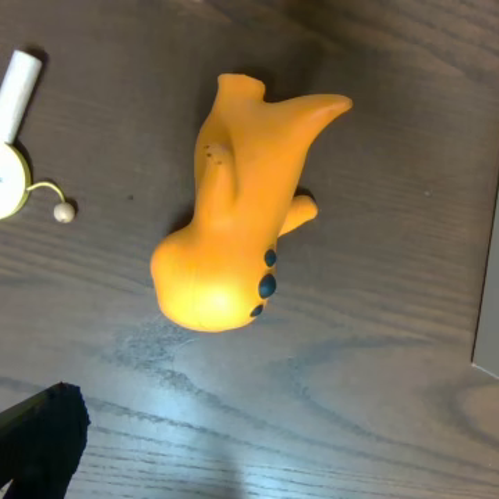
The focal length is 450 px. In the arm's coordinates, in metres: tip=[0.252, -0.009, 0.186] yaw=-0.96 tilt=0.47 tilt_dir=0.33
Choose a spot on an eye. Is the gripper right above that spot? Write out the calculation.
Eye: pixel (268, 283)
Going straight down, the gripper lands at: (251, 312)
Gap right in the image: about 0.009 m
Gap up in the image: about 0.016 m
Image right, in the arm's axes = (cos(yaw), sin(yaw)) = (cos(-0.96), sin(-0.96)) = (0.574, -0.819)
Image up, in the arm's axes = (-sin(yaw), cos(yaw)) = (0.819, 0.574)
Move = gap right * image right + gap up * image up = 0.009 * (0.574, -0.819) + 0.016 * (0.819, 0.574) = (0.018, 0.002) m
Goal = tip + move = (0.252, -0.009) + (0.018, 0.002) = (0.270, -0.007) m
Length of the move = sqrt(0.018^2 + 0.002^2) = 0.018 m
Lined up (within 0.02 m)? 0.018 < 0.02, so yes
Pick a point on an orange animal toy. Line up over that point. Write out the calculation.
Orange animal toy: pixel (212, 269)
Going straight down, the gripper lands at: (251, 312)
Gap right in the image: about -0.021 m
Gap up in the image: about 0.023 m
Image right, in the arm's axes = (cos(yaw), sin(yaw)) = (cos(-0.96), sin(-0.96)) = (0.574, -0.819)
Image up, in the arm's axes = (-sin(yaw), cos(yaw)) = (0.819, 0.574)
Move = gap right * image right + gap up * image up = -0.021 * (0.574, -0.819) + 0.023 * (0.819, 0.574) = (0.007, 0.030) m
Goal = tip + move = (0.252, -0.009) + (0.007, 0.030) = (0.259, 0.021) m
Length of the move = sqrt(0.007^2 + 0.030^2) = 0.031 m
Lined up to begin with (within 0.02 m)? 0.031 >= 0.02, so no
